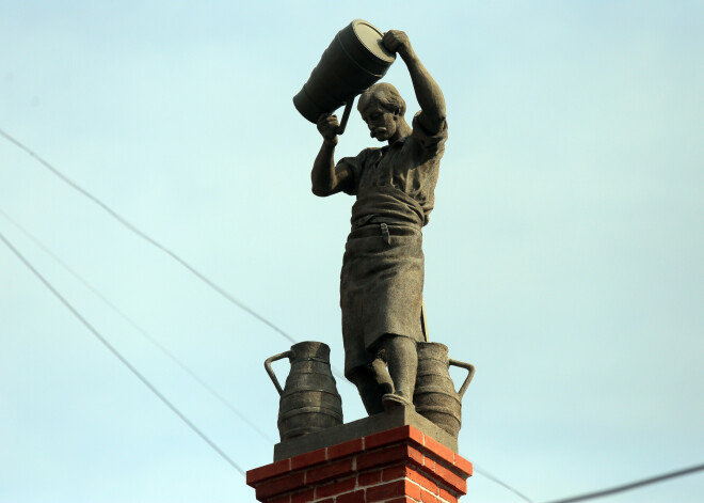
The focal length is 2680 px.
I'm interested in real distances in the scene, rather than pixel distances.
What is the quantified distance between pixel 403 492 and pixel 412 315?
186 centimetres

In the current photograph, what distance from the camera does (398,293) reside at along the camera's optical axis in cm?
1831

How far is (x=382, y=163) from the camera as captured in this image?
1940 cm

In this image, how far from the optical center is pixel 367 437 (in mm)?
17310

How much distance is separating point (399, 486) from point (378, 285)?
6.45ft

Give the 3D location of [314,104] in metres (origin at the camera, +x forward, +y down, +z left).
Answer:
(19.58, -1.07, 0.28)

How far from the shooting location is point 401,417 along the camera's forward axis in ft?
56.6

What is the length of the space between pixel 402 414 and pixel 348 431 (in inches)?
21.1

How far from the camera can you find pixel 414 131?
746 inches

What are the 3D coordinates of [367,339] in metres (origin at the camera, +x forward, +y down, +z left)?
(18.31, 0.60, -0.11)

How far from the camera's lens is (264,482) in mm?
18016

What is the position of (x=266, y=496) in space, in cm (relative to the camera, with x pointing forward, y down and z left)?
(1794, 163, 57)

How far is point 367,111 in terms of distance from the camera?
63.5ft

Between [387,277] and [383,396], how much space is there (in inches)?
48.8

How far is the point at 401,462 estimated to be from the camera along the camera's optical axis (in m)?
17.1

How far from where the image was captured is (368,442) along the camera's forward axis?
17.3 m

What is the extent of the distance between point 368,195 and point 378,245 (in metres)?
0.63

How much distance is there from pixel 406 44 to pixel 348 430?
287cm
